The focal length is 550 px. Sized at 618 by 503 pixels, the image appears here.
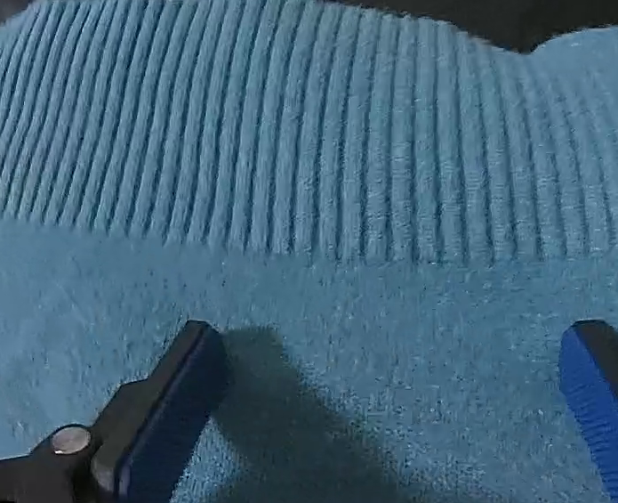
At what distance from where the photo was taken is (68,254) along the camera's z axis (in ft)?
0.480

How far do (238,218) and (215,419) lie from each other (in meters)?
0.051

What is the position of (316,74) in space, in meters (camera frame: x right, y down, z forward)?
(0.001, -0.049, 0.147)

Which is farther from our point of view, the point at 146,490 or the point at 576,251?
the point at 576,251

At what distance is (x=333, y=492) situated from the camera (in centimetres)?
11.0

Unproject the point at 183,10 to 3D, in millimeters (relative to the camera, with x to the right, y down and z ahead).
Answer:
(-42, -75, 160)

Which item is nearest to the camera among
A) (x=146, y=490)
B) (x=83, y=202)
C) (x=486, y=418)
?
(x=146, y=490)

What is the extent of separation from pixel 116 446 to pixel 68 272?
75mm

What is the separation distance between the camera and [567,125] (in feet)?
0.436

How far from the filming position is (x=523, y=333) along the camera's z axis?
119 mm

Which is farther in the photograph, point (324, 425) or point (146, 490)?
point (324, 425)

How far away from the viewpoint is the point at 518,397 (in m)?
0.112

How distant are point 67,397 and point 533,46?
0.175 m

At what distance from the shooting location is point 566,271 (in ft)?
0.399

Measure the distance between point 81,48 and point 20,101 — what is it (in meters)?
0.027

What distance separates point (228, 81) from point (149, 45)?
0.105 ft

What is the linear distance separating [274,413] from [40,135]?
11.2 cm

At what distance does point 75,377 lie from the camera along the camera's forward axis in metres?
0.129

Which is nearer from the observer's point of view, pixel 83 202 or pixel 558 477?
pixel 558 477

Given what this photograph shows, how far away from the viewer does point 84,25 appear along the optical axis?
165 millimetres

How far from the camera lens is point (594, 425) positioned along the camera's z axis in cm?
9.3

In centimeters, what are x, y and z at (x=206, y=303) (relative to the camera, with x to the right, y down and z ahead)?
(-2.5, 1.3, 13.4)

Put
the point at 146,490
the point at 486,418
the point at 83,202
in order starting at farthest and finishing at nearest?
the point at 83,202 → the point at 486,418 → the point at 146,490
